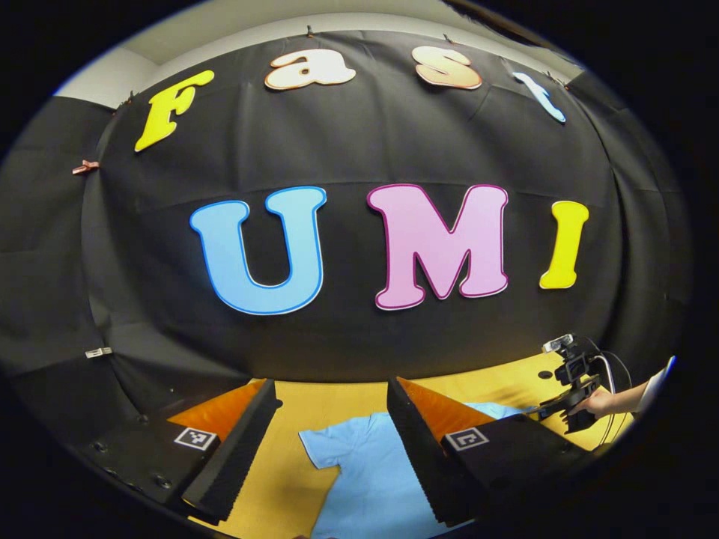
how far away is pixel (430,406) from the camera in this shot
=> 10.0cm.
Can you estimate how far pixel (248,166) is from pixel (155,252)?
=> Close to 38.5cm.
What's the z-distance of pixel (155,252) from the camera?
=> It's 49.9cm away.
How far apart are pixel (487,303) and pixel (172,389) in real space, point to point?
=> Approximately 104.2cm.
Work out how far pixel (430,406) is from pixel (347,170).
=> My estimate is 50.5cm.
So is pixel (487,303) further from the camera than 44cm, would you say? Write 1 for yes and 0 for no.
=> 1
